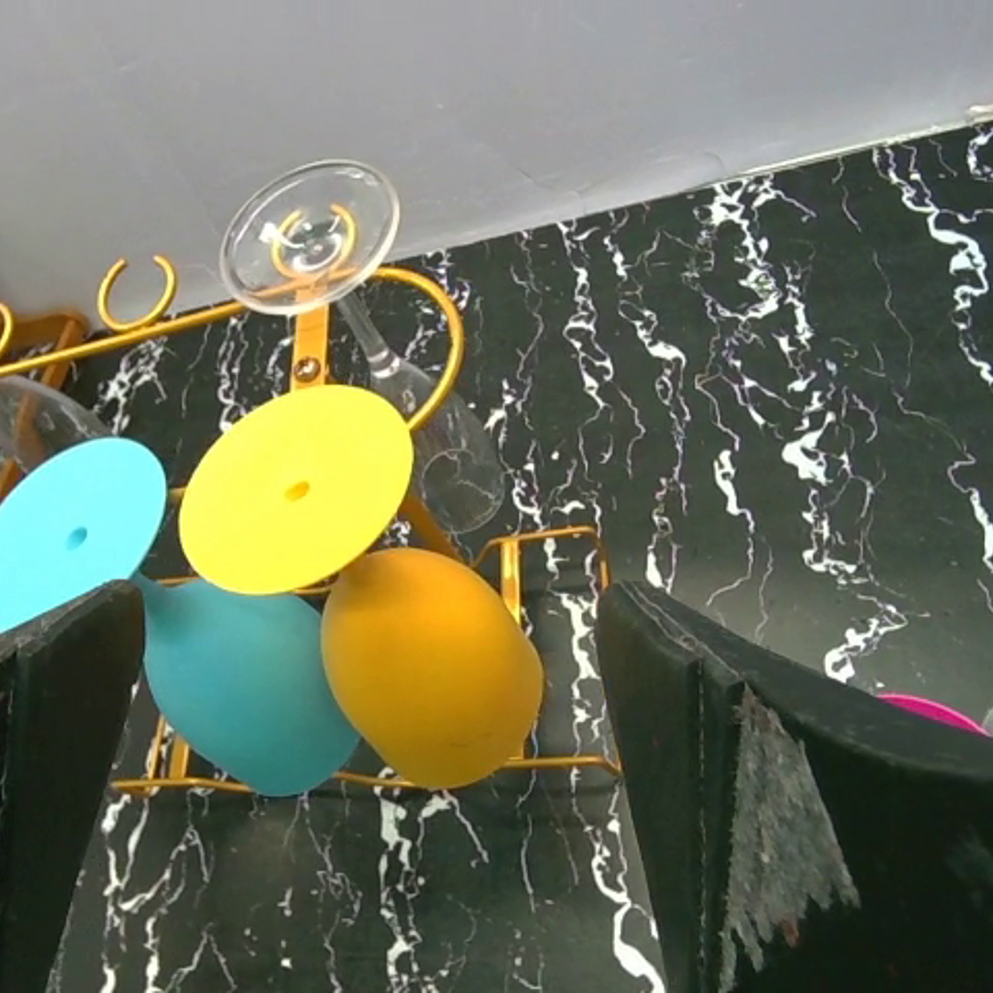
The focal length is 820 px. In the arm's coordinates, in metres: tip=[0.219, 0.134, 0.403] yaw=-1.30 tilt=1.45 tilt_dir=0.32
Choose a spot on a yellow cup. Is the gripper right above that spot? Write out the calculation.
Yellow cup: at (435, 671)
Spot straight below the gripper: (641, 875)
Gap right in the picture ≈ -0.034 m
Gap up in the picture ≈ 0.038 m
Picture right, in the arm's axes = (cos(yaw), sin(yaw)) = (cos(-1.30), sin(-1.30)) = (0.267, -0.964)
Picture up, in the arm's axes = (-sin(yaw), cos(yaw)) = (0.964, 0.267)
Move = gap right · picture right + gap up · picture up = -0.034 · (0.267, -0.964) + 0.038 · (0.964, 0.267) = (0.028, 0.043) m
Goal = tip + move = (0.219, 0.134) + (0.028, 0.043) = (0.247, 0.177) m
Distance to move = √(0.028² + 0.043²) = 0.051 m
Lined up (within 0.02 m)? 0.051 ≥ 0.02, so no
